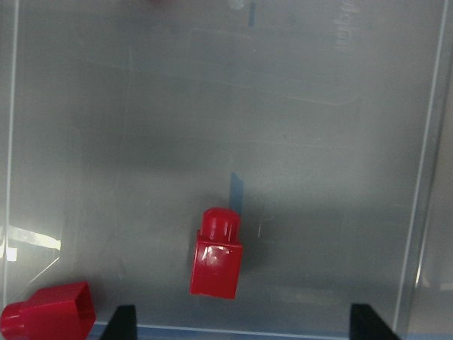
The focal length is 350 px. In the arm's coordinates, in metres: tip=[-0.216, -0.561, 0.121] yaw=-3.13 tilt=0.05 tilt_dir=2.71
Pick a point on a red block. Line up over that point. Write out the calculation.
Red block: at (216, 269)
Where the gripper would land: (231, 255)
Error right in the image ≈ -0.010 m
Error up in the image ≈ -0.010 m
Image right, in the arm's axes = (cos(yaw), sin(yaw)) = (cos(-3.13), sin(-3.13)) = (-1.000, -0.012)
Image up, in the arm's axes = (-sin(yaw), cos(yaw)) = (0.012, -1.000)
Move = error right × image right + error up × image up = -0.010 × (-1.000, -0.012) + (-0.010) × (0.012, -1.000) = (0.010, 0.010) m
Target = tip + move = (-0.216, -0.561) + (0.010, 0.010) = (-0.206, -0.551) m
Length of the move = √(0.010² + 0.010²) = 0.014 m
Already lined up (within 0.02 m)? 0.014 < 0.02, so yes
